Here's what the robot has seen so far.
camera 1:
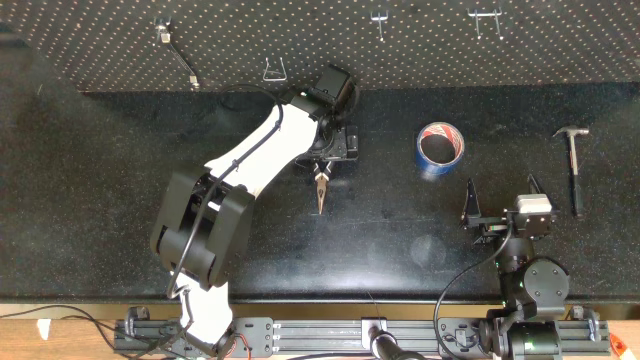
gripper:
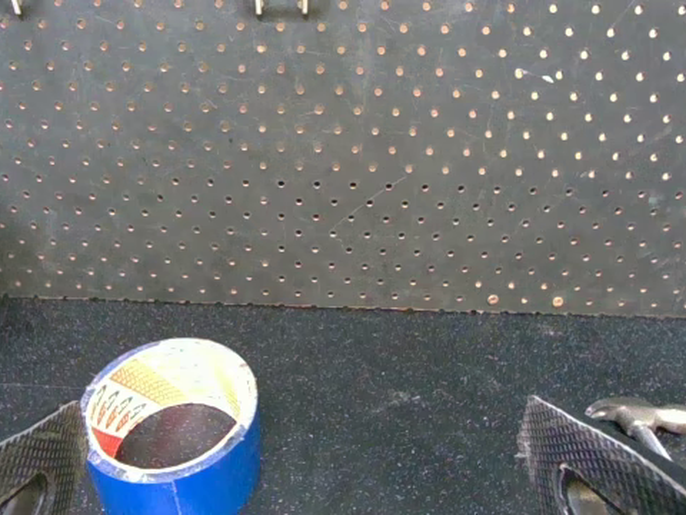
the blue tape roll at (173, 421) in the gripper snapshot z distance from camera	274 mm
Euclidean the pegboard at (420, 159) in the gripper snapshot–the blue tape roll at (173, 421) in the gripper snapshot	234 mm
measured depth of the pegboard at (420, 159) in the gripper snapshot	328 mm
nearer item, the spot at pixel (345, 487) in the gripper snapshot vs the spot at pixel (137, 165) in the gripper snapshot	The spot at pixel (345, 487) in the gripper snapshot
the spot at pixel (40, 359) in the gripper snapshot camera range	311 mm
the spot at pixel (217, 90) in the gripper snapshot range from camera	305 mm
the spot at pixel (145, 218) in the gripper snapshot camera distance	344 mm
